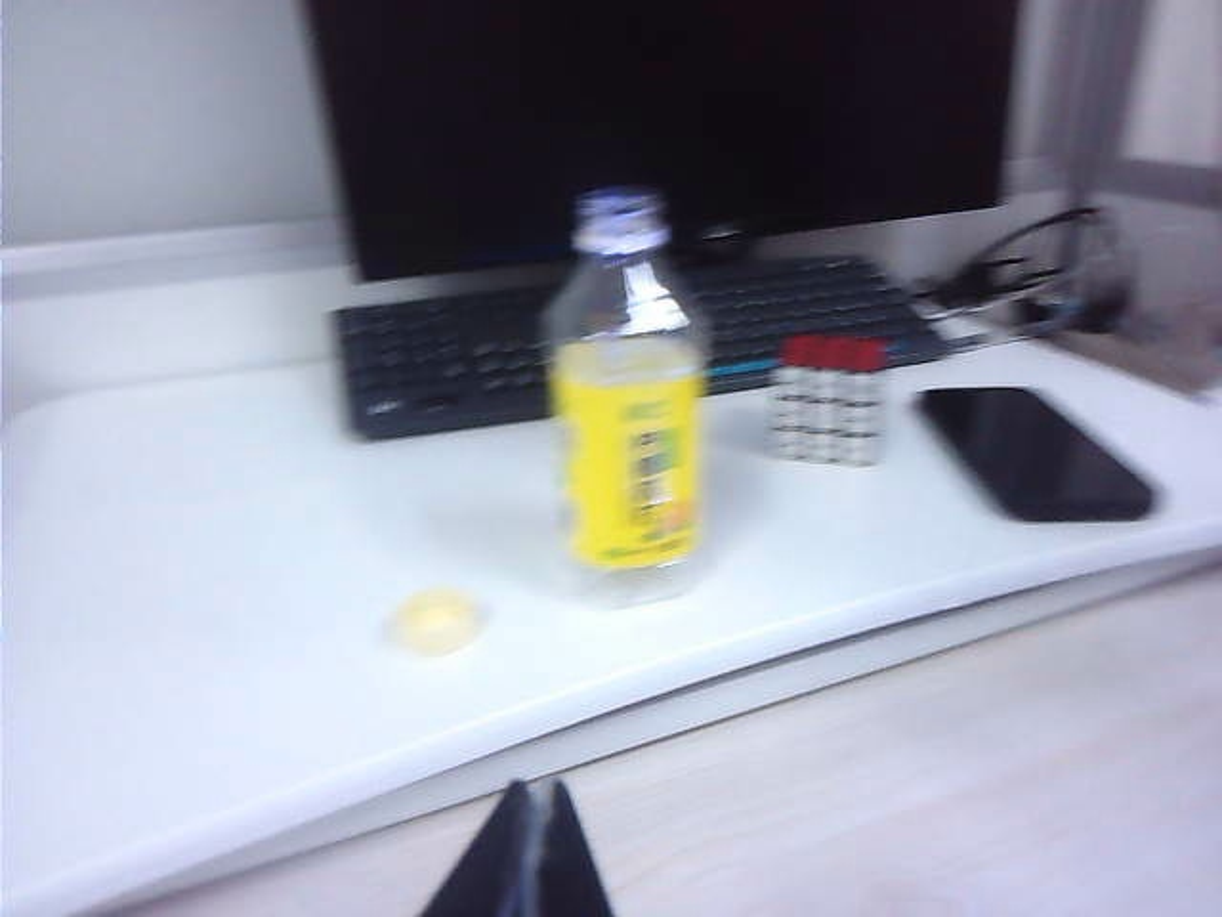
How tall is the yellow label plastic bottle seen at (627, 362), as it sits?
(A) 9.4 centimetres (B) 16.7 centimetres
B
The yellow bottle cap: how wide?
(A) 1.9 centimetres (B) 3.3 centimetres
B
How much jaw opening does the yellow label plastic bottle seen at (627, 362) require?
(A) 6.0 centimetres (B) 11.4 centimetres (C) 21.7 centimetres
A
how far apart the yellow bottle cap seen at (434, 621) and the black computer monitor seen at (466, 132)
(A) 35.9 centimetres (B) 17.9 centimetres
A
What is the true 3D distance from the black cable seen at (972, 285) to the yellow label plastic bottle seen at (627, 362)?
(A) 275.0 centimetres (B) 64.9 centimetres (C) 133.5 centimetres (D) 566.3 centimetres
B
